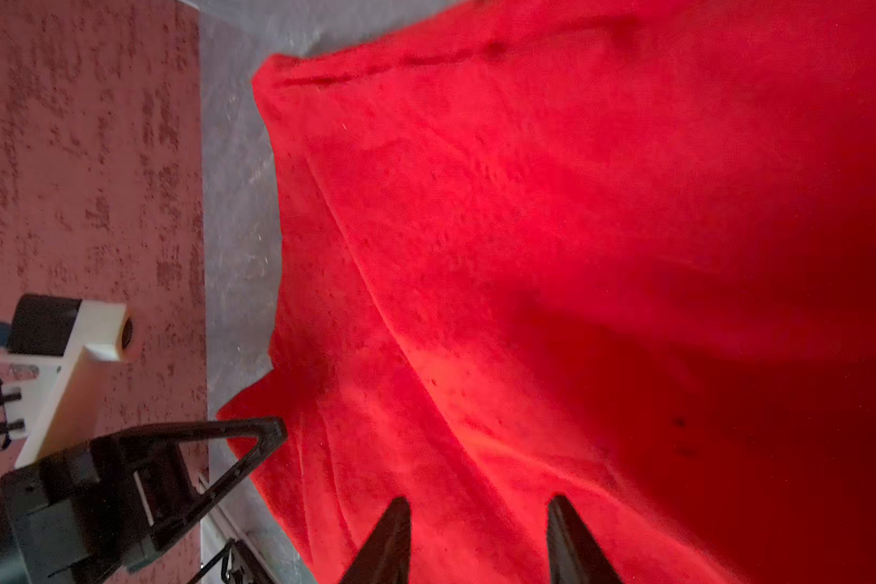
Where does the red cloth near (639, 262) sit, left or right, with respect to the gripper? Right, as far as I can tell.
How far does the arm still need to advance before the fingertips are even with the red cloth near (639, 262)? About 1.8 inches.
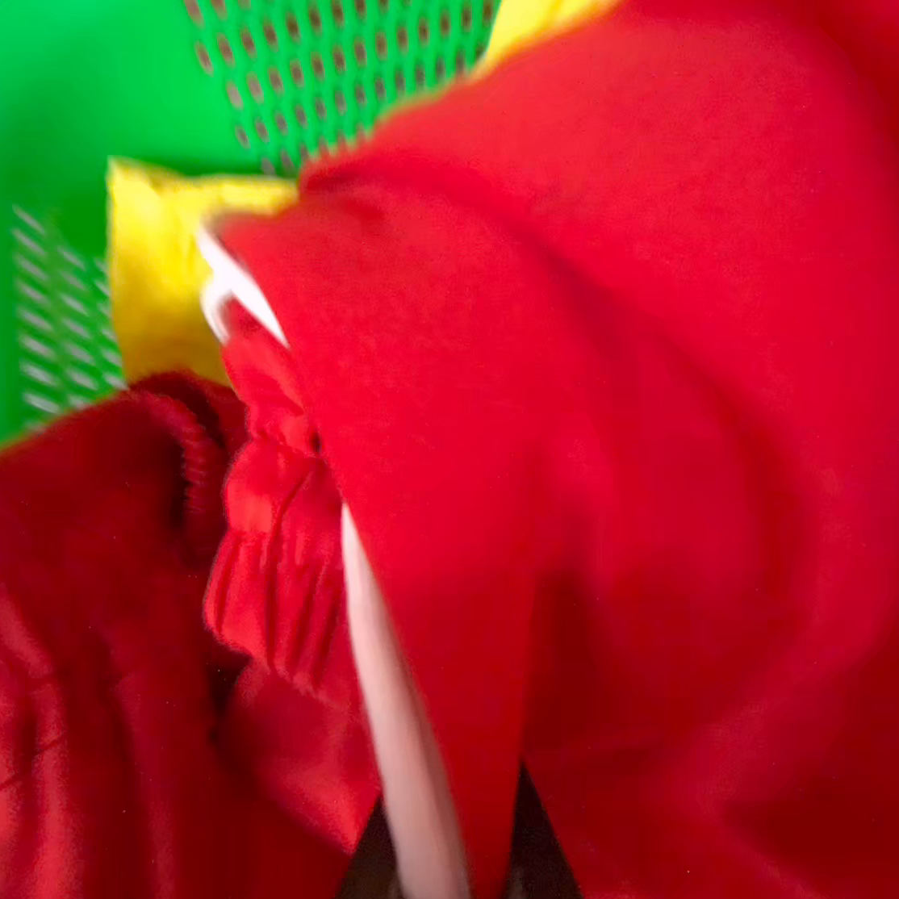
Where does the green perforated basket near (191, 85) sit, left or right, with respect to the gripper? Left, as far as I can tell.
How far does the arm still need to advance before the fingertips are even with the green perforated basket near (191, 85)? About 5.5 inches.
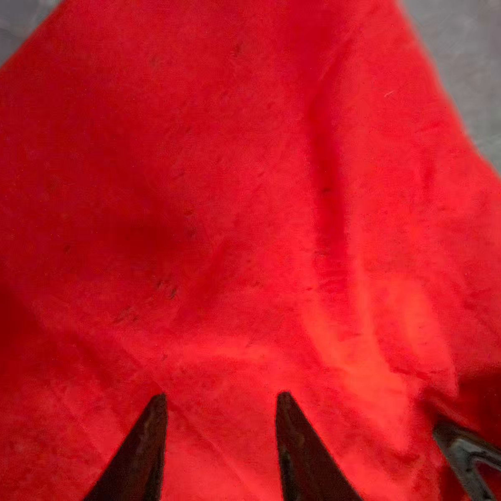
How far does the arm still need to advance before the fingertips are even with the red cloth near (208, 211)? About 3.4 inches.
